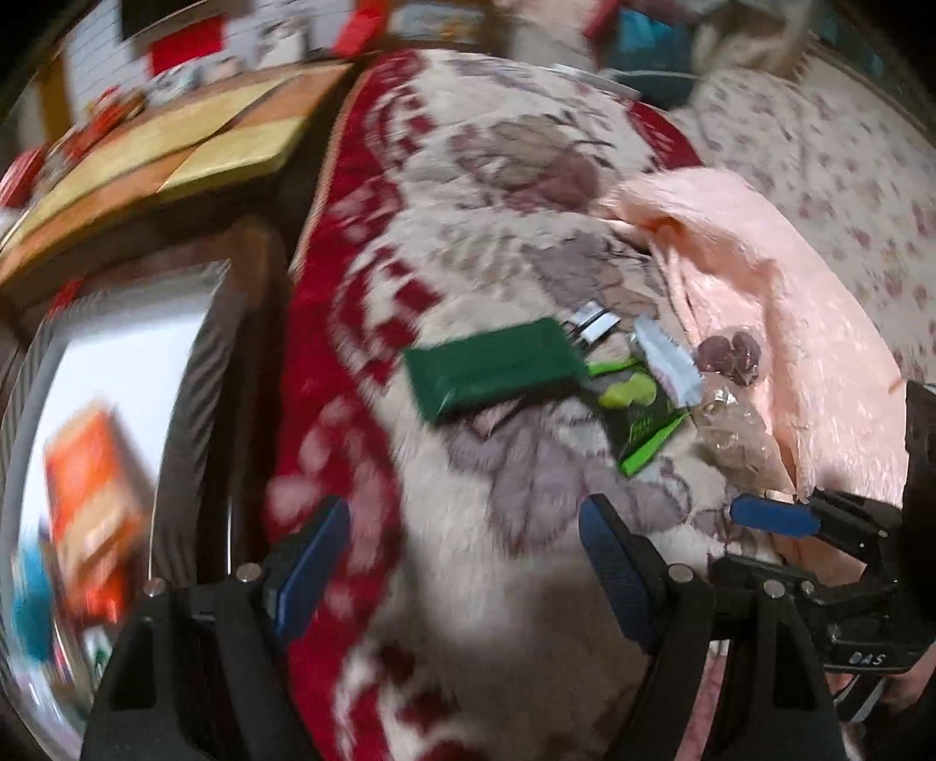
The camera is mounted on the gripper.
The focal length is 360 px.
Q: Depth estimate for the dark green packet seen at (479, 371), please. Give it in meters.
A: It's about 0.186 m away.
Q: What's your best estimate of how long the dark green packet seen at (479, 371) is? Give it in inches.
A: Maybe 3.7 in.
